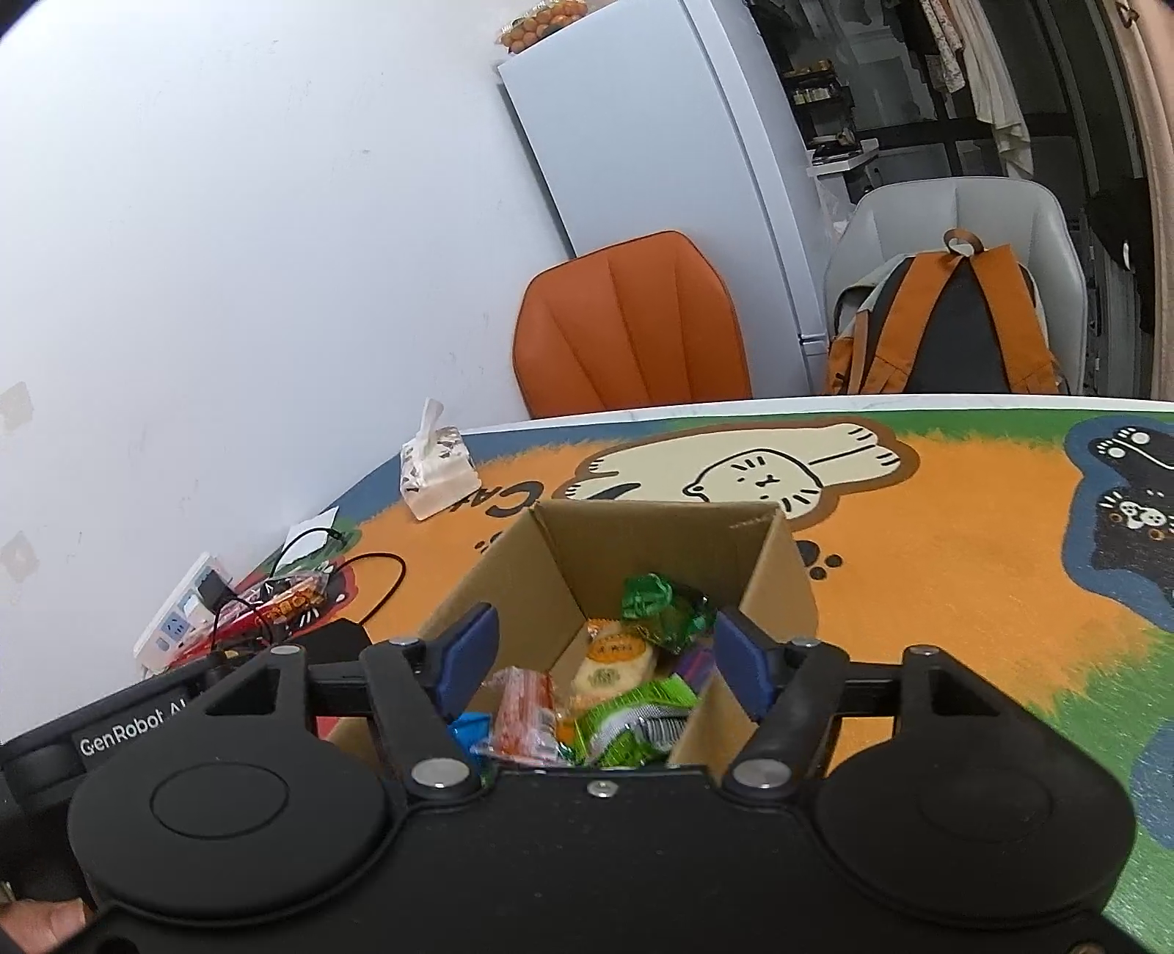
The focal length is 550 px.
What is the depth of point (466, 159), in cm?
100.8
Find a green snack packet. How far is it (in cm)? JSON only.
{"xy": [670, 614], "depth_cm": 27.1}
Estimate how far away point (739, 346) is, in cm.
102.2
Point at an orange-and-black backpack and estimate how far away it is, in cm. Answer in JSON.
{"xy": [952, 323], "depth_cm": 61.9}
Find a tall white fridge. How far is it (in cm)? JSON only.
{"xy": [654, 111], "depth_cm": 93.2}
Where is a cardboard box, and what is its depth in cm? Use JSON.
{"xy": [556, 571], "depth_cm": 34.0}
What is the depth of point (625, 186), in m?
1.07
